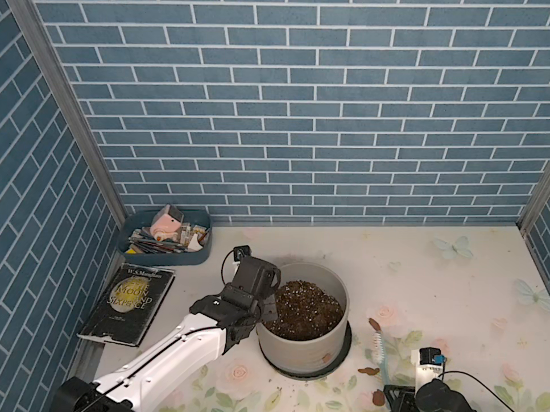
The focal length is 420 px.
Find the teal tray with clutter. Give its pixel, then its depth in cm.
(166, 236), 112.9 cm
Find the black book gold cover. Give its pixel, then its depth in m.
(121, 315), 1.012 m
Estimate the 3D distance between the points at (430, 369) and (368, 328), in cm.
28.6
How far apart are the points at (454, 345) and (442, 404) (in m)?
0.40
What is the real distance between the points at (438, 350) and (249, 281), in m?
0.36
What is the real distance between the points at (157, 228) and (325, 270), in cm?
50.9
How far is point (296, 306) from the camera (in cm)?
93.1
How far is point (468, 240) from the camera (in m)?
1.21
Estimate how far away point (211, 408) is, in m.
0.89
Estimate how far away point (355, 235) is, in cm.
121.7
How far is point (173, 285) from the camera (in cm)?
109.1
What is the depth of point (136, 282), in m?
1.08
